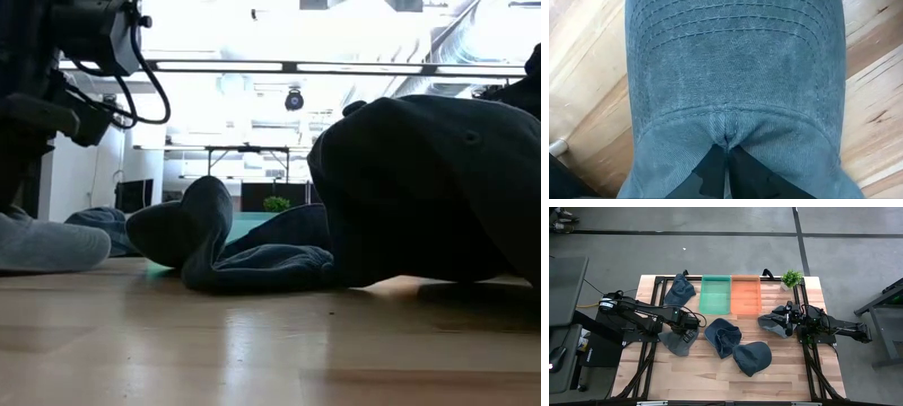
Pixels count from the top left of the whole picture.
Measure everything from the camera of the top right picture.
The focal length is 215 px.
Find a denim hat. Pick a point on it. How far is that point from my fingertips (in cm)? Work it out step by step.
Where the fingertips would meet: at (729, 156), depth ≈ 11.0 cm
Denim hat: at (735, 84), depth ≈ 10.5 cm
Ahead = object depth − fingertip depth = 10.5 − 11.0 = -0.5 cm
Right of the fingertips ≈ 0.3 cm
Down from the fingertips ≈ -3.6 cm
Distance = √(ahead² + right² + down²) = √((-0.5)² + 0.3² + (-3.6)²) = 3.6 cm
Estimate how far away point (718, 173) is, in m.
0.073
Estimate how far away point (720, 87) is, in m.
0.105
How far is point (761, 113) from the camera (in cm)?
10.2
